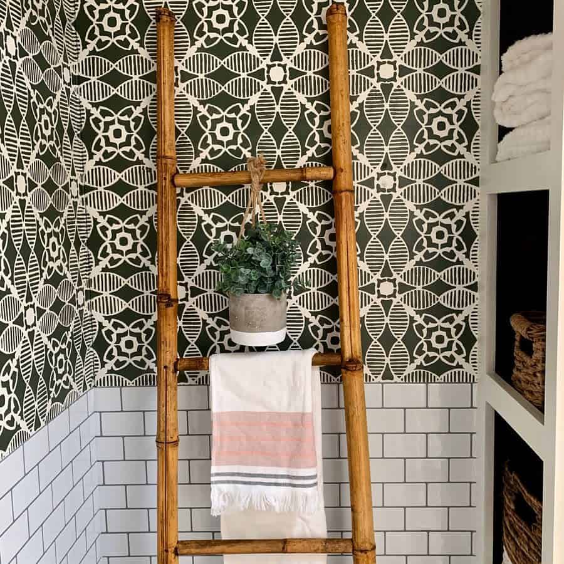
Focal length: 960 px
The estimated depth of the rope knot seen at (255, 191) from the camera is 273 centimetres.
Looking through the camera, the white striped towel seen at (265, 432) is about 279 centimetres away.
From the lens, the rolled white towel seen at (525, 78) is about 245 centimetres away.
